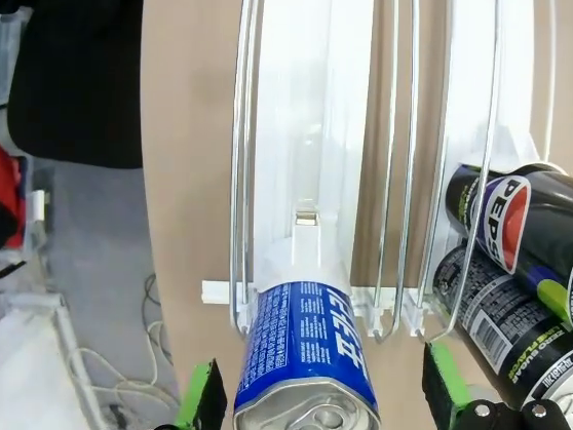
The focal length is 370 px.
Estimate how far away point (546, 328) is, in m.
0.136
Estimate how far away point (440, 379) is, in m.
0.116
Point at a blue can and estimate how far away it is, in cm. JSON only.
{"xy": [306, 407], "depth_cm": 11.4}
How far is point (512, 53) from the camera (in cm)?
19.8
